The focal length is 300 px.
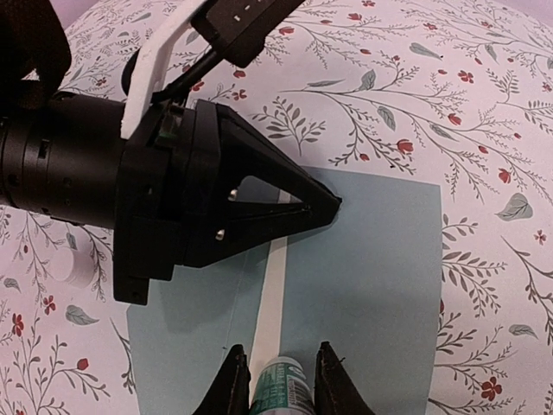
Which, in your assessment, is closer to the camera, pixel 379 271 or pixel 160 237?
pixel 160 237

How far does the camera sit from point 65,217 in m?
0.10

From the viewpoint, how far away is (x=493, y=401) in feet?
0.35

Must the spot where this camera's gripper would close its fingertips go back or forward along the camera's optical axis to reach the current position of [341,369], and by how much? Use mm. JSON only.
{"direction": "back", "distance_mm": 19}

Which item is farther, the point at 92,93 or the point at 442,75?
the point at 92,93

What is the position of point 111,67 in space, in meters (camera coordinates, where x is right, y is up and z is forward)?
(-0.185, 0.154, 0.269)

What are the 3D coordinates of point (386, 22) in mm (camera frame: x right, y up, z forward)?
(110, 184, 243)

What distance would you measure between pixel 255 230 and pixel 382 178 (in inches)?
3.41

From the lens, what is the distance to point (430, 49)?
221mm

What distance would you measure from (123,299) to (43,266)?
14.7 centimetres

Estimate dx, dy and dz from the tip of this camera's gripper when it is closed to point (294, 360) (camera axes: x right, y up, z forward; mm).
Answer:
(7, -25, 40)

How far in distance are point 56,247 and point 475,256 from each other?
11.33 inches

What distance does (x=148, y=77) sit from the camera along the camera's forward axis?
8.0cm

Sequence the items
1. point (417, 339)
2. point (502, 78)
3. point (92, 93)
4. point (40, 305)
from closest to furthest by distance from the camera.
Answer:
point (417, 339)
point (40, 305)
point (502, 78)
point (92, 93)

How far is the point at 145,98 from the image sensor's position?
0.281 ft

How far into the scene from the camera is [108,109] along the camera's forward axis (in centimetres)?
9.9

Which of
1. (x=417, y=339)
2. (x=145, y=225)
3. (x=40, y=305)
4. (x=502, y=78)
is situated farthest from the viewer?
(x=502, y=78)

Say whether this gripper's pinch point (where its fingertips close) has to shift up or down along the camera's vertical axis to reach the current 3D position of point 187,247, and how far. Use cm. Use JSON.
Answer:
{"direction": "up", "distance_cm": 3.4}

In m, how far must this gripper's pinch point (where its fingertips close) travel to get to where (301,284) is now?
0.06

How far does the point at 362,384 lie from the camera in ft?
0.41

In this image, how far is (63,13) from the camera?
1.253 feet

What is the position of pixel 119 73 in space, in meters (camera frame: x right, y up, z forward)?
(-0.168, 0.141, 0.261)

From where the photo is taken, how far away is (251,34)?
0.09 metres

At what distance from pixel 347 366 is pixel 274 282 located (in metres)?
0.06

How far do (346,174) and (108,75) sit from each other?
0.27m

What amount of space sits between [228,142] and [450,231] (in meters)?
0.13

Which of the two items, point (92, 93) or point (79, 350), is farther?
point (92, 93)
